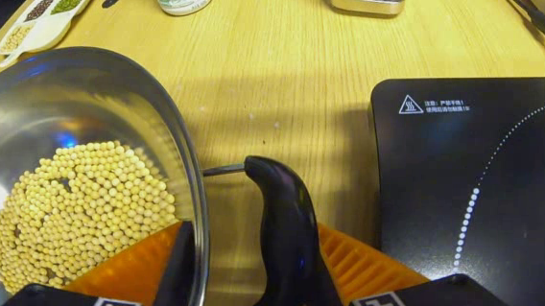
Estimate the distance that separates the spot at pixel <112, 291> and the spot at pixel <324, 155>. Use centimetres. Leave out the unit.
16.7

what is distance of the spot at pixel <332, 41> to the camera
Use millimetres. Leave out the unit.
260

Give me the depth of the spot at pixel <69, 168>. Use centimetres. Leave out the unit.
21.8

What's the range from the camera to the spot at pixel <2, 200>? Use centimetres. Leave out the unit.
20.3

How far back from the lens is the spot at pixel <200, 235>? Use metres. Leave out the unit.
0.126

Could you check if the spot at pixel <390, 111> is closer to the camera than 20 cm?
Yes

